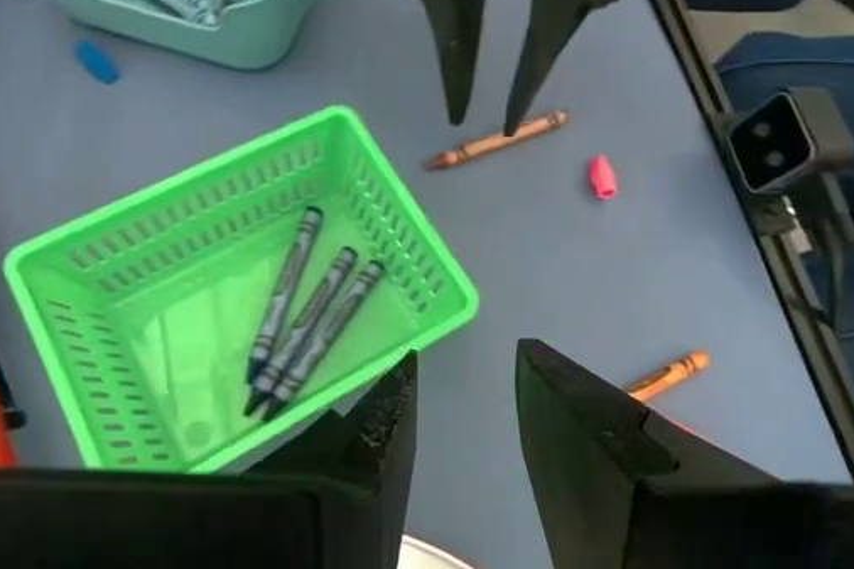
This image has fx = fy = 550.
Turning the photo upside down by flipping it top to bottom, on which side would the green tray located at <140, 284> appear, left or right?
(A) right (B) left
(B) left
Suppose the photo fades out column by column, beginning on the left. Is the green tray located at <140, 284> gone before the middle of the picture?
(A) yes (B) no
(A) yes
